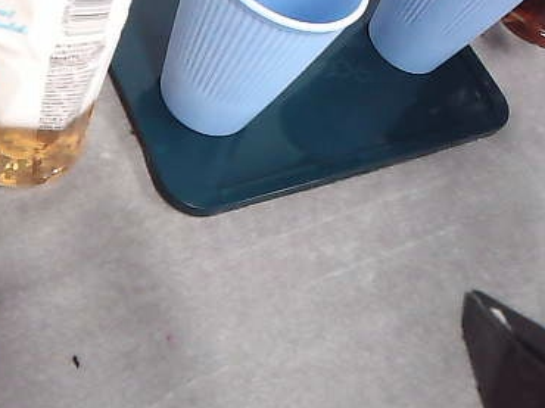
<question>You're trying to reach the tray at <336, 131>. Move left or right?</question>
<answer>Right.</answer>
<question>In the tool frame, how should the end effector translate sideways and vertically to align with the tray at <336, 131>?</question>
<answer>Right by 0.068m, then down by 0.064m.</answer>
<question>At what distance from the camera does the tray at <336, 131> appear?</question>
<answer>0.422m.</answer>
